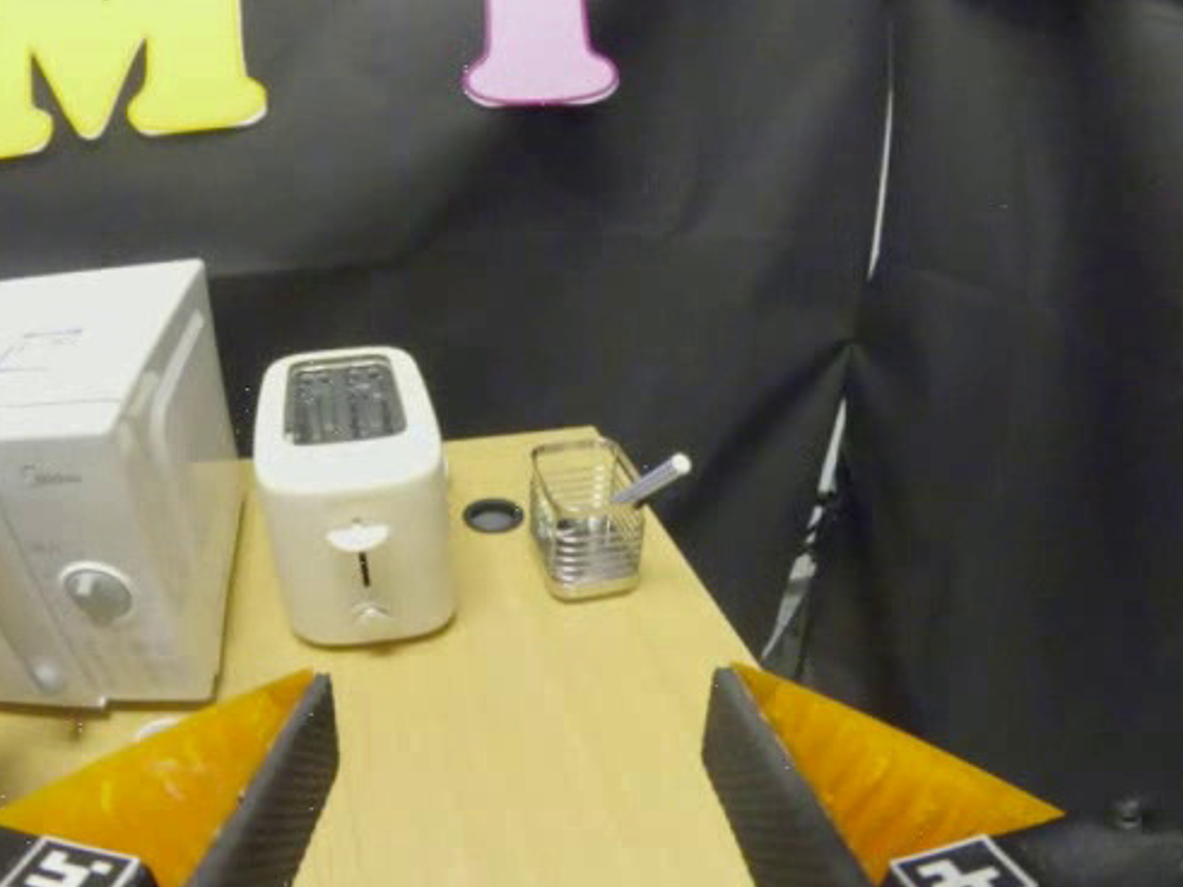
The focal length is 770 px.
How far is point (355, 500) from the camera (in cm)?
46.5
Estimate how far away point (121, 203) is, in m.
0.754
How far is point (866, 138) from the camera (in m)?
0.831
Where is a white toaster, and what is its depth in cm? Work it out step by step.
Position in the image: (343, 418)
Edge pixels: (259, 505), (446, 486)
Size in the image = √((446 - 259)² + (505 - 486)²) = 188 px
Actual size ≈ 12.1 cm
Distance from the camera = focal length · actual size / size in the image = 770 · 12.1 / 188 = 49.6 cm
